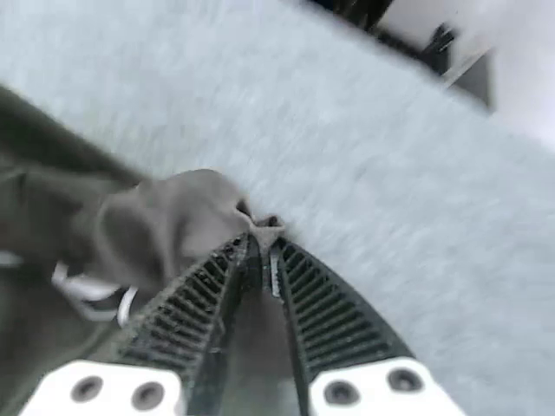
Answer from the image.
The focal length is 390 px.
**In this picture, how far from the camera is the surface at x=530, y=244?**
319 millimeters.

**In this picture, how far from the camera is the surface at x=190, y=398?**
76 millimeters.

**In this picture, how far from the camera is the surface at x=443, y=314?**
263 millimeters.

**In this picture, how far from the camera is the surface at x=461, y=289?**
278 millimeters.

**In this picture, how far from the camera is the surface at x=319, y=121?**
308 millimeters.

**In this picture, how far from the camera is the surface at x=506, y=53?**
1121 millimeters.

